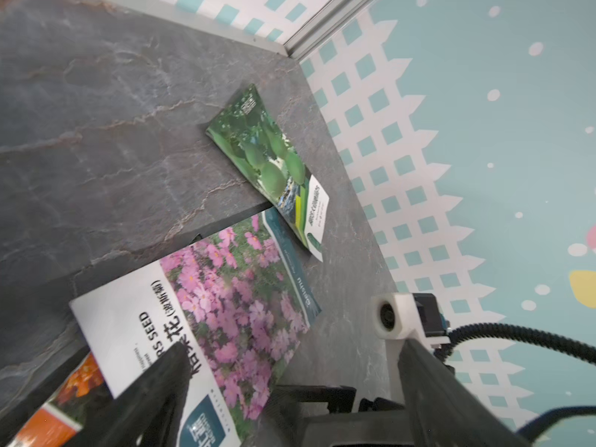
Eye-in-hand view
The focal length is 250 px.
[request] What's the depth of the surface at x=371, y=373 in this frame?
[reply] It's about 32.7 centimeters away.
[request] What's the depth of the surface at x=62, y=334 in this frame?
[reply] It's about 10.9 centimeters away.
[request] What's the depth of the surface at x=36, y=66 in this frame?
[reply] It's about 12.6 centimeters away.
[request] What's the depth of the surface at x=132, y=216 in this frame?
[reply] It's about 14.6 centimeters away.
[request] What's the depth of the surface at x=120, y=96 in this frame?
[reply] It's about 15.9 centimeters away.
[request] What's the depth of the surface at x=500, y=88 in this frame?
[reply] It's about 37.7 centimeters away.
